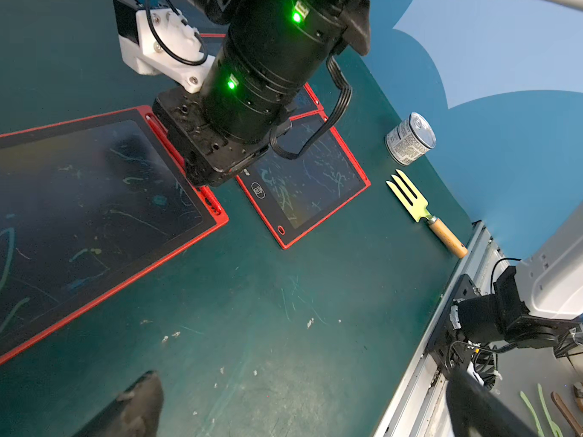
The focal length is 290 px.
From the viewpoint of this photo, the can is 512 mm away.
The width of the can is 88 mm.
The estimated distance from the tablet at (41, 215) to the wooden handle at (439, 227) is 526 mm.
Of the wooden handle at (439, 227) and the tablet at (41, 215), the more remote from the camera is the wooden handle.
